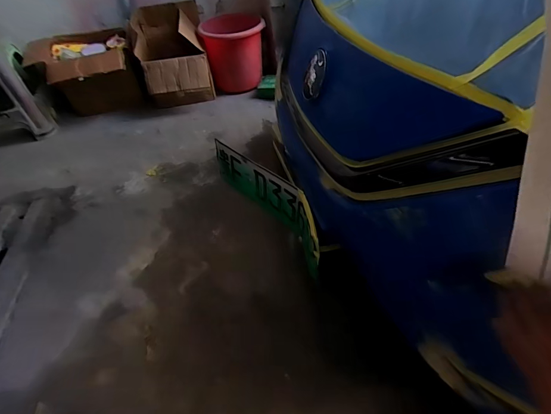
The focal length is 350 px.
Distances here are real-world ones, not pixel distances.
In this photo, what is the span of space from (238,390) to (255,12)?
2.111 m

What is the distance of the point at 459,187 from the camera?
44.3cm

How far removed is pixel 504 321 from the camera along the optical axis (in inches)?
15.06

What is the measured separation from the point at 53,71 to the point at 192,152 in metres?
0.977

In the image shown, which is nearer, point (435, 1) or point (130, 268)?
point (435, 1)

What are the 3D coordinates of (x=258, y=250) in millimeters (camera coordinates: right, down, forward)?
(-59, 150, 1204)

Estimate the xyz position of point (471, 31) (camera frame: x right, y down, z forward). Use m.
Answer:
(0.243, -0.217, 0.437)

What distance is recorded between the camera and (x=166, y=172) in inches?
62.71

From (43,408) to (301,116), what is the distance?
931 mm

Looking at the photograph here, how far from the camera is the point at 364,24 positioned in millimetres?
614

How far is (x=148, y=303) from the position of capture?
1065 millimetres

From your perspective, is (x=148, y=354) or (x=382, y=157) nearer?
(x=382, y=157)

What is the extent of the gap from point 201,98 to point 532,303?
196.8 cm

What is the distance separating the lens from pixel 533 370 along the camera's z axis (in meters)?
0.335

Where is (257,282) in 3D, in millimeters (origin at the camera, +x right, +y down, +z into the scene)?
(-58, 244, 1137)

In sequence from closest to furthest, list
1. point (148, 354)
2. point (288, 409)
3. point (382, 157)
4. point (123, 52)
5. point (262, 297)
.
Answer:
1. point (382, 157)
2. point (288, 409)
3. point (148, 354)
4. point (262, 297)
5. point (123, 52)

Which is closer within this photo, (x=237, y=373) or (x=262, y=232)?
(x=237, y=373)

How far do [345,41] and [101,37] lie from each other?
6.500 ft

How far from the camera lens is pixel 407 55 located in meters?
0.523

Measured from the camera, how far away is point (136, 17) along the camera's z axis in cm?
205.3

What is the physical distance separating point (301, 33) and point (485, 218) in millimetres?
638

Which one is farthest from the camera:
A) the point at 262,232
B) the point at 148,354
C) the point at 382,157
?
the point at 262,232

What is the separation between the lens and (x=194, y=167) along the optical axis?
5.339 feet
